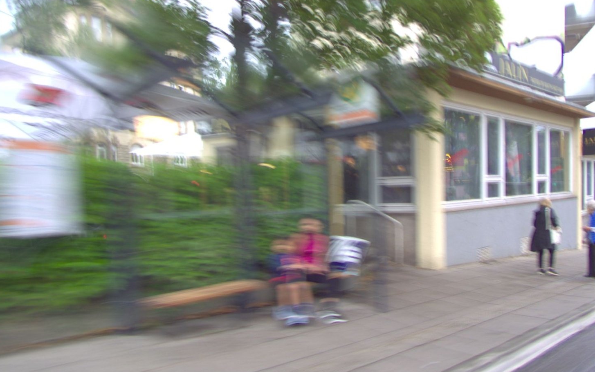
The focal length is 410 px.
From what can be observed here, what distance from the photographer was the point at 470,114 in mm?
10914

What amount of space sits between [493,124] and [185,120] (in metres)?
8.67

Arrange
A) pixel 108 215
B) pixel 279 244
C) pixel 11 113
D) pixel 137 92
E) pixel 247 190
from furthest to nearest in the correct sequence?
pixel 11 113 → pixel 247 190 → pixel 279 244 → pixel 108 215 → pixel 137 92

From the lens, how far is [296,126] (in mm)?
10327

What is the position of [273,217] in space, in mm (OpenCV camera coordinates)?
(-328, 408, 5447)

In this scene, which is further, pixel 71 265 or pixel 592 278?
pixel 592 278

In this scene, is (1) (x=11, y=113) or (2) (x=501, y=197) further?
(2) (x=501, y=197)

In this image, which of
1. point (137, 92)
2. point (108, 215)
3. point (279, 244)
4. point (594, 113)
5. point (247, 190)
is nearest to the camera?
point (137, 92)

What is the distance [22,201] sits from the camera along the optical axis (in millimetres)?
3479

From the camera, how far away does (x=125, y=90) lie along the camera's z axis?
4.00 meters

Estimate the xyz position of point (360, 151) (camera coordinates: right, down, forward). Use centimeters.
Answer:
(152, -80, 991)

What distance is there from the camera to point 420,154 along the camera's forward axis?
28.9ft

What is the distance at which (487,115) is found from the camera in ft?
34.8

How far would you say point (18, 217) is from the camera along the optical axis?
3.45m

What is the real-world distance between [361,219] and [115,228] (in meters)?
6.30

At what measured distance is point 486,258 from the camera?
10253mm

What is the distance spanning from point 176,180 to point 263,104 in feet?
4.95

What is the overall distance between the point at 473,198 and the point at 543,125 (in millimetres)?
6064

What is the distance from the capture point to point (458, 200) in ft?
31.7

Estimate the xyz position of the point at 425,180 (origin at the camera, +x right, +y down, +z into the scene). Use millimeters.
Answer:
(2712, -96, 8757)

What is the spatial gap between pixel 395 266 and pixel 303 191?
3688 mm

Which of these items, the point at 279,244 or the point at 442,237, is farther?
the point at 442,237

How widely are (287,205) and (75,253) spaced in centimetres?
271
